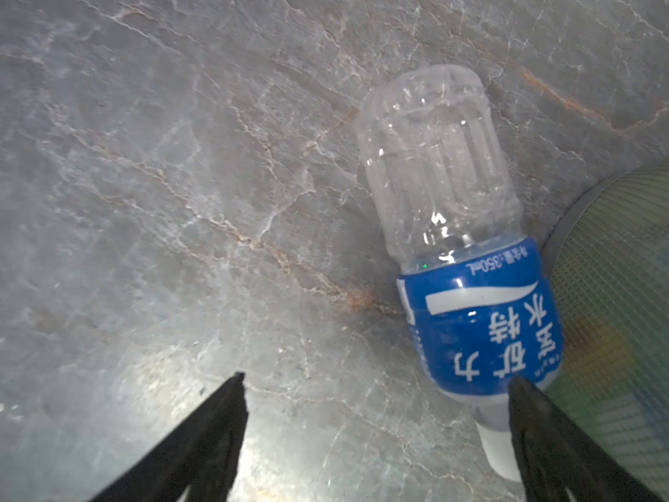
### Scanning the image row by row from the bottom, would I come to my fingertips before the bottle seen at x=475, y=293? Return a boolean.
True.

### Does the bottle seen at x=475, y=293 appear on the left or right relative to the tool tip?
Right.

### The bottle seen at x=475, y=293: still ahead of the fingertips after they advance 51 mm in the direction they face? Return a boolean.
False

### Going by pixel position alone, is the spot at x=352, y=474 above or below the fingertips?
Below.

